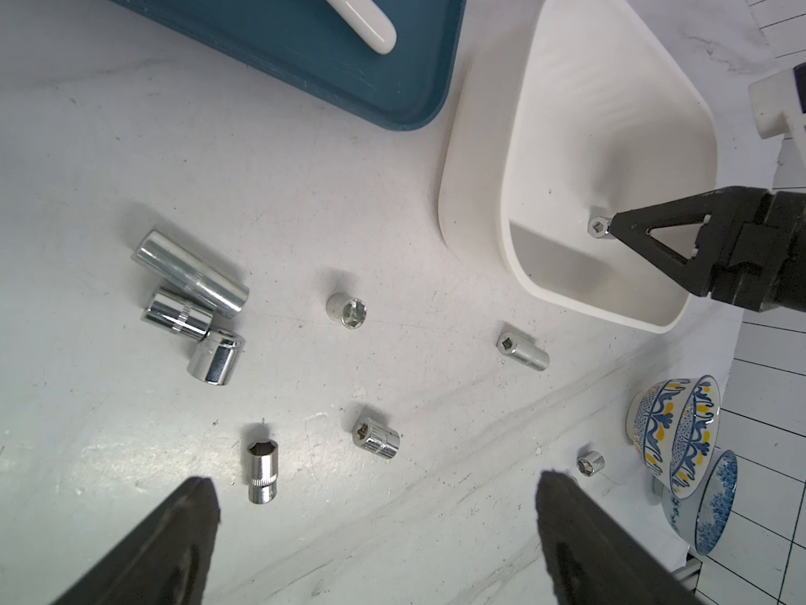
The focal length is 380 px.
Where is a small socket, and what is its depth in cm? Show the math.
Pixel: (371, 434)
Opposite edges: (353, 427), (398, 447)
Span in the image = √((398 - 353)² + (447 - 427)²) = 49 px
Real span ≈ 3.0 cm
Depth = focal length × real span / span in the image = 380 × 3.0 / 49 = 23.3 cm
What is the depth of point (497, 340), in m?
0.294
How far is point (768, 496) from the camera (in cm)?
55.2
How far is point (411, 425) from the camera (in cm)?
25.9
